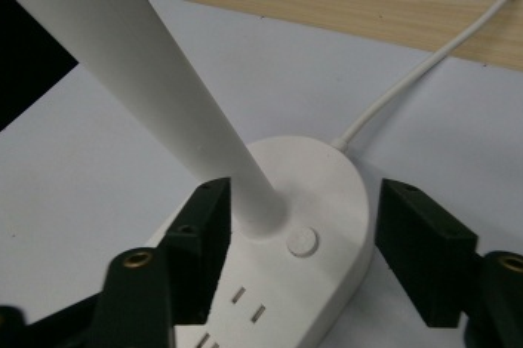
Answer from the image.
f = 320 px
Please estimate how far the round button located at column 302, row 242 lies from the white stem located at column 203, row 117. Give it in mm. Roughly 76 mm in a straight line.
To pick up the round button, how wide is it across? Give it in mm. My estimate is 14 mm.
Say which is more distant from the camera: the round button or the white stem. Probably the round button.
